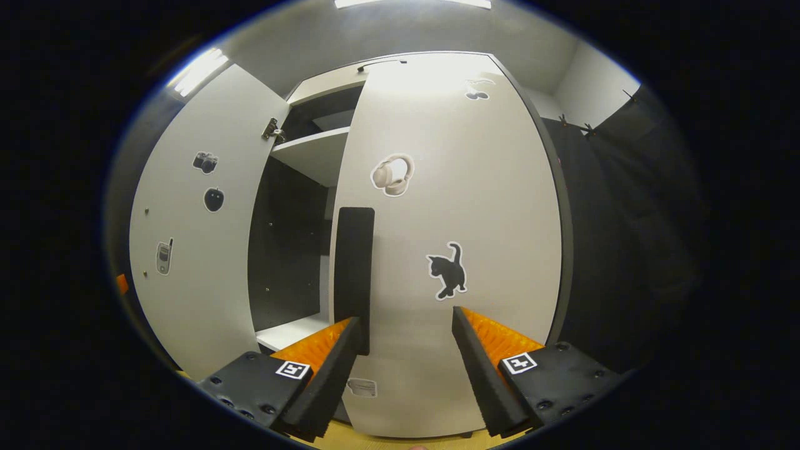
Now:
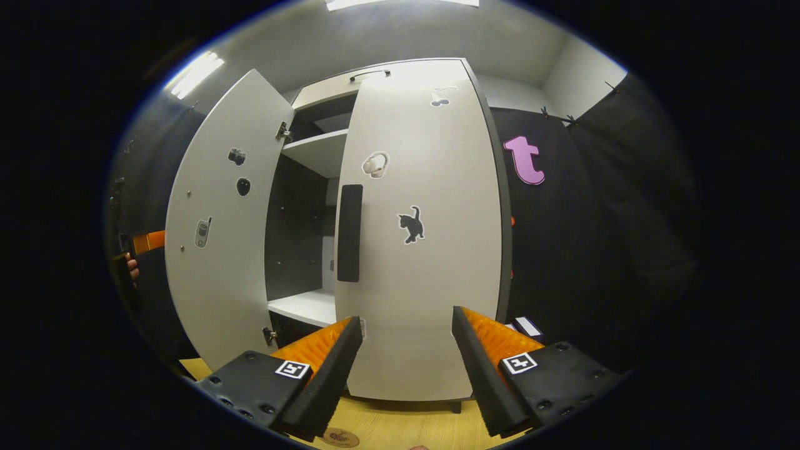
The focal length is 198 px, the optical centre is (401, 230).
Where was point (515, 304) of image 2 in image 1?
hidden
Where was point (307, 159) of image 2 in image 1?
[301, 164]
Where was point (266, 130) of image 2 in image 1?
[249, 129]
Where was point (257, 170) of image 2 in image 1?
[236, 178]
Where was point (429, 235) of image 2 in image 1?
[469, 283]
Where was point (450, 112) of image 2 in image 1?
[489, 106]
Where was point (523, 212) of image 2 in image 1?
hidden
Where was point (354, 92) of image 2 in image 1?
[360, 84]
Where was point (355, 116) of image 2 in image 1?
[359, 112]
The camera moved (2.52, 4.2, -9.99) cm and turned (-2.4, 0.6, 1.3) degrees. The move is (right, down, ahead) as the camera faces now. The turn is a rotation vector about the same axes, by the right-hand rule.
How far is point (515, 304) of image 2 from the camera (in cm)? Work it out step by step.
Same point in image 1: hidden, so can't triangulate
Depth ~ 66.9 cm
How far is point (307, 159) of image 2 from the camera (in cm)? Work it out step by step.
Same point in image 1: (301, 164)
Lens distortion: too large to triangulate
Depth ~ 51.2 cm
